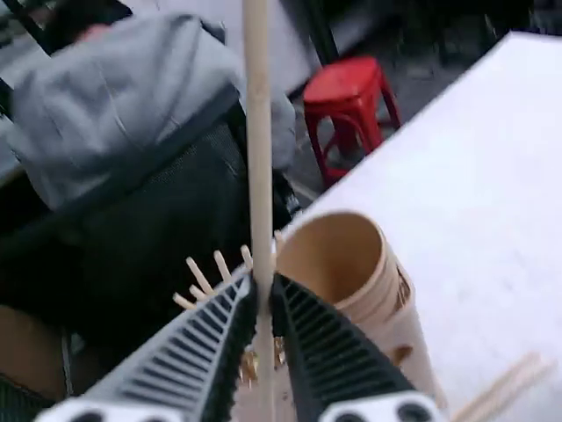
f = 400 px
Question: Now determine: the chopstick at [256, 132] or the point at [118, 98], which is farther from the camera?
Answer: the point at [118, 98]

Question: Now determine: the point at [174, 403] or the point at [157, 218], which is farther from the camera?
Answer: the point at [157, 218]

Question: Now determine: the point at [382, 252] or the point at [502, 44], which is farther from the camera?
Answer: the point at [502, 44]

